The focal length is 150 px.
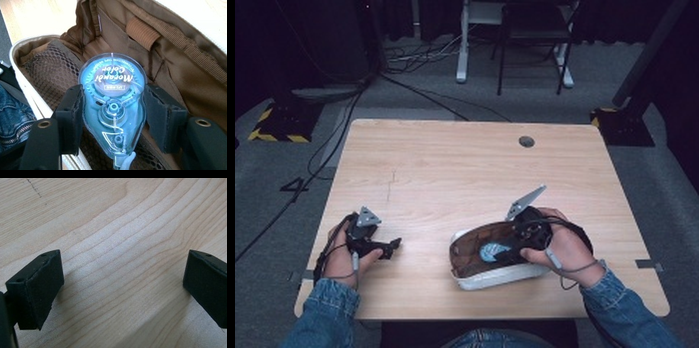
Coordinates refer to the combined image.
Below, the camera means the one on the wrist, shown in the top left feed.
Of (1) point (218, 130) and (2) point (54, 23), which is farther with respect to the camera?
(2) point (54, 23)

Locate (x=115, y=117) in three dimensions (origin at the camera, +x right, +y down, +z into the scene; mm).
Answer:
(1, 18, 86)

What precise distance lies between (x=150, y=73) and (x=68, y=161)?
0.333ft

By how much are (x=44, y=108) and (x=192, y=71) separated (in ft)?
0.330

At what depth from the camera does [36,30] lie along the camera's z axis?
23.1cm

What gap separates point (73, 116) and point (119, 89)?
0.036m

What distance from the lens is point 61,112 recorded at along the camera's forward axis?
2.64 inches

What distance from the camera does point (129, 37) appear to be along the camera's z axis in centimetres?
13.5

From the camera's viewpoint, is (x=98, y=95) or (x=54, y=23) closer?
(x=98, y=95)

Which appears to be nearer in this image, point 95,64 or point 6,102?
point 95,64

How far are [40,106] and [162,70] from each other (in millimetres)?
98

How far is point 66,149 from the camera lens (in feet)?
0.231

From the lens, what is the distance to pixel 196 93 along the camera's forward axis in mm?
110

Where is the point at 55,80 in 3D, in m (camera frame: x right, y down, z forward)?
(-0.051, -0.004, 0.130)

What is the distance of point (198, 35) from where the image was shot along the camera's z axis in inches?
3.12

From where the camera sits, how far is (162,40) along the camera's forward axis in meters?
0.104

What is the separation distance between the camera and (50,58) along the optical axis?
0.140 metres
